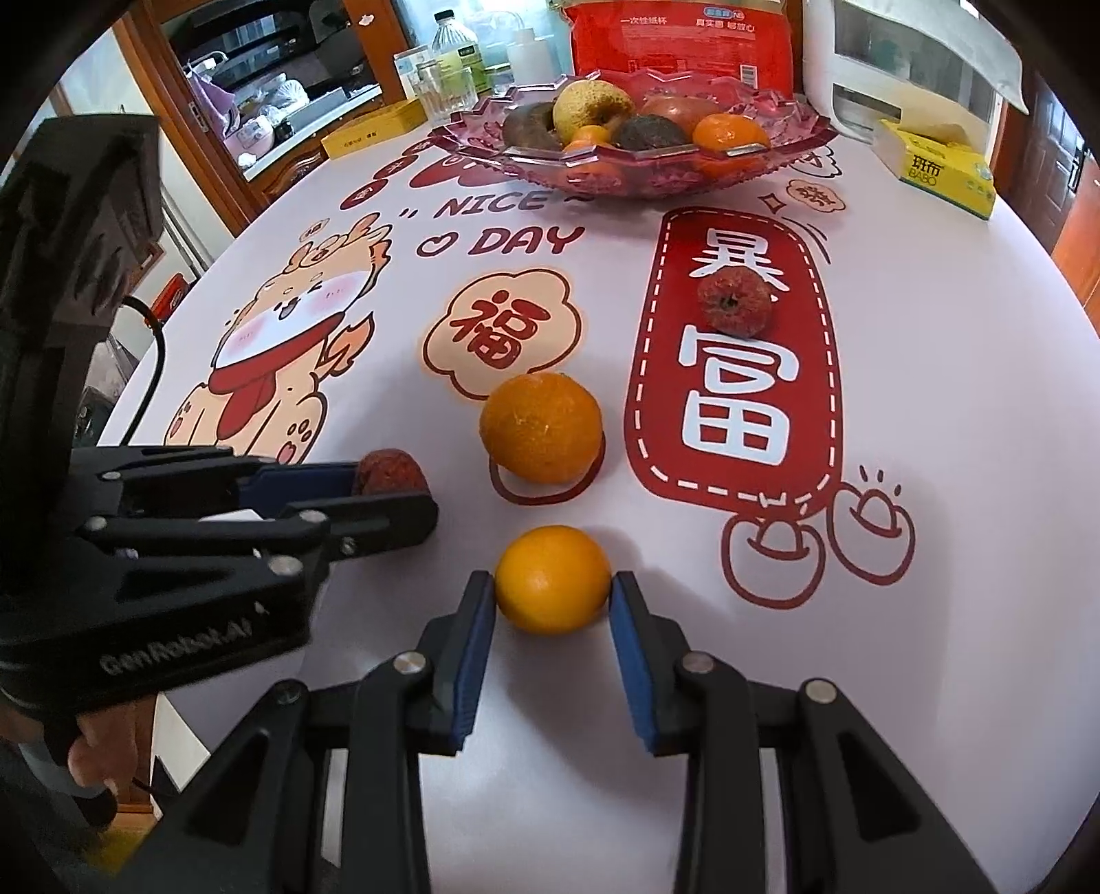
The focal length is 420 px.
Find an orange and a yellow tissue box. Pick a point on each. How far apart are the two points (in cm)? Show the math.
Orange: pixel (555, 572), depth: about 11.0 cm
Yellow tissue box: pixel (337, 141), depth: about 47.9 cm
Offset in the image plane: about 69.9 cm
Depth offset = 47.9 - 11.0 = 36.9 cm
Total distance = sqrt(offset in the image plane^2 + depth offset^2) = sqrt(69.9^2 + 36.9^2) = 79.0 cm
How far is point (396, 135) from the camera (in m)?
0.469
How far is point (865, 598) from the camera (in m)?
0.112
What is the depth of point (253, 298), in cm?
29.5
